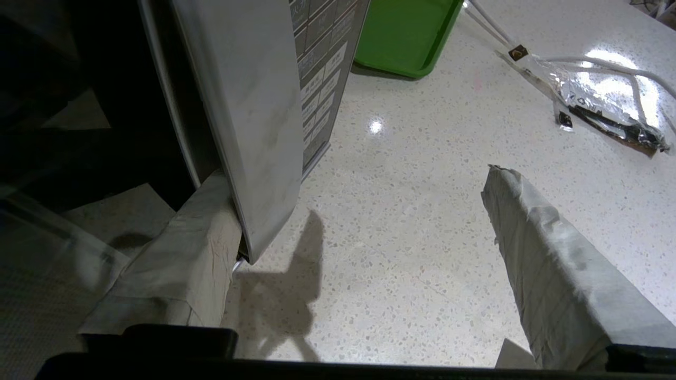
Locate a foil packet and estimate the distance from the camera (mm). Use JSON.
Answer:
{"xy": [596, 100], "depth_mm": 445}

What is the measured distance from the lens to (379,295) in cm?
27.3

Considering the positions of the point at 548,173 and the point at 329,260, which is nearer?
the point at 329,260

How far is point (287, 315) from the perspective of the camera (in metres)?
0.255

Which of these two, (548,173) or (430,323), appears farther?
(548,173)

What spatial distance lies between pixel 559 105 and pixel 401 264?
318 mm

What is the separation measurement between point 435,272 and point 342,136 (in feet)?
0.487

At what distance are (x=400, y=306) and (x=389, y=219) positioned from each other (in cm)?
7.3

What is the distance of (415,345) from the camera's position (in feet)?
0.862

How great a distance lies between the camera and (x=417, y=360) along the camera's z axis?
0.855 feet

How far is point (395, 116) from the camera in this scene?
0.350m

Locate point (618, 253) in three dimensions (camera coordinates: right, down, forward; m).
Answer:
(0.295, 0.065, 0.357)

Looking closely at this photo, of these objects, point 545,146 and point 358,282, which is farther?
point 545,146

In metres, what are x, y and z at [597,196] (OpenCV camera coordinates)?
(0.295, 0.005, 0.386)

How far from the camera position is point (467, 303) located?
28.6 centimetres

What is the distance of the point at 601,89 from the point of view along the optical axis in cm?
45.6

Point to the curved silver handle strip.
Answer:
[249, 121]

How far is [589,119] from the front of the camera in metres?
0.428

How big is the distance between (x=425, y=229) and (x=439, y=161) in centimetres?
7.6

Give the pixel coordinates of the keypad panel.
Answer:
(321, 64)
